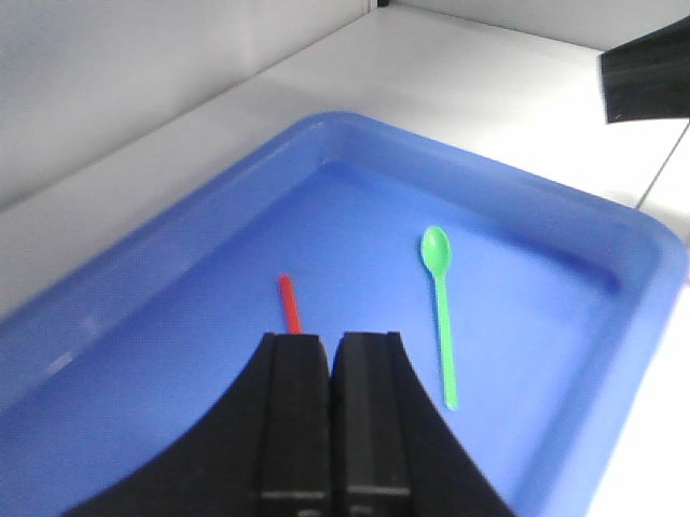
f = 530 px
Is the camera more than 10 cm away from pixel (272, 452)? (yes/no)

no

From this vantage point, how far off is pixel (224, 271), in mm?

322 mm

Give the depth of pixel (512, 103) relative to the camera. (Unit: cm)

46 cm

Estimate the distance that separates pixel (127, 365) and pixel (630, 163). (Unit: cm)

36 cm

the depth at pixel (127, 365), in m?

0.28 m

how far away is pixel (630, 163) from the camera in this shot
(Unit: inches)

15 in

